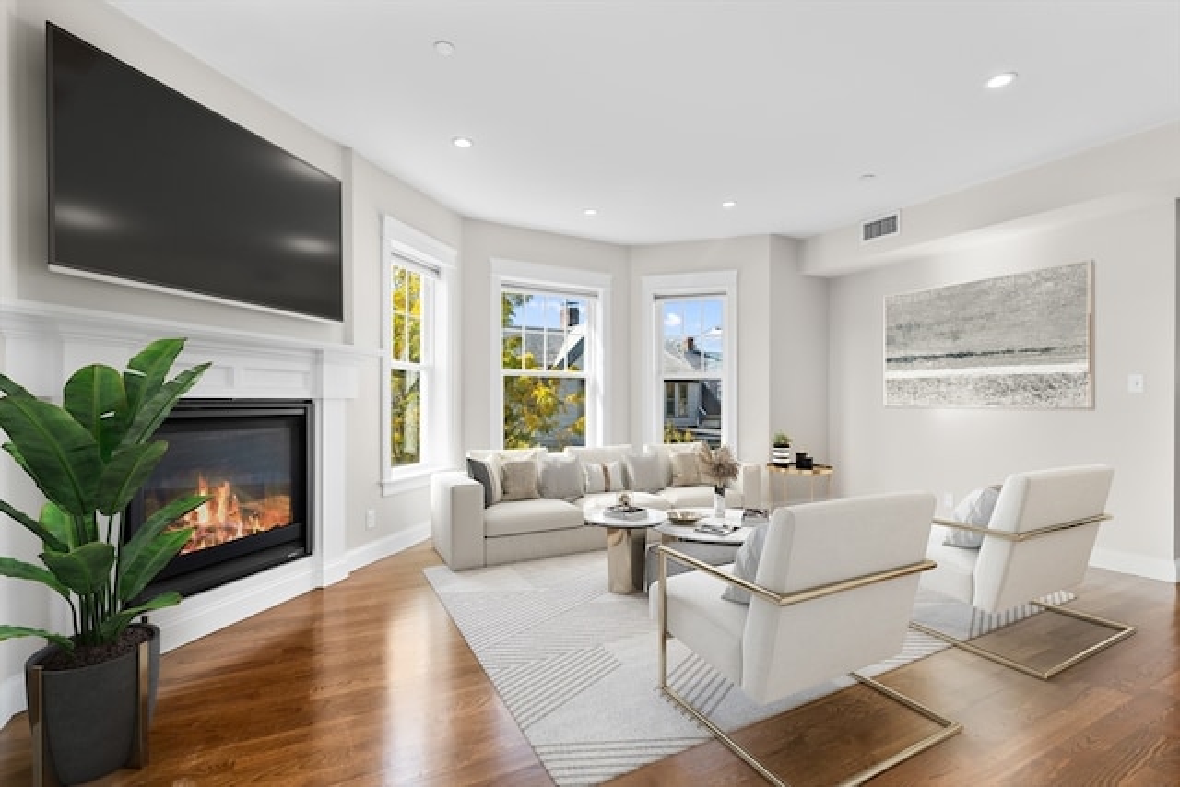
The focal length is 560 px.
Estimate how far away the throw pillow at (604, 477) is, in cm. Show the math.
Opposite edges: (584, 477), (624, 477)
Actual span ≈ 35.4 cm
Apparent span = 624 - 584 = 40 px
Depth = focal length × actual span / apparent span = 560 × 35.4 / 40 = 495.6 cm
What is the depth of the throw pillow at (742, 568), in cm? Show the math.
Opposite edges: (758, 523), (737, 604)
Actual span ≈ 29.6 cm
Apparent span = √((758 - 737)² + (604 - 523)²) = 84 px
Depth = focal length × actual span / apparent span = 560 × 29.6 / 84 = 197.3 cm
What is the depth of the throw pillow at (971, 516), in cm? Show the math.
Opposite edges: (989, 485), (965, 549)
Actual span ≈ 35.3 cm
Apparent span = √((989 - 965)² + (549 - 485)²) = 68 px
Depth = focal length × actual span / apparent span = 560 × 35.3 / 68 = 290.7 cm
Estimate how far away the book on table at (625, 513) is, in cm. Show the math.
Opposite edges: (608, 512), (647, 515)
Actual span ≈ 26.8 cm
Apparent span = √((647 - 608)² + (515 - 512)²) = 39 px
Depth = focal length × actual span / apparent span = 560 × 26.8 / 39 = 384.8 cm
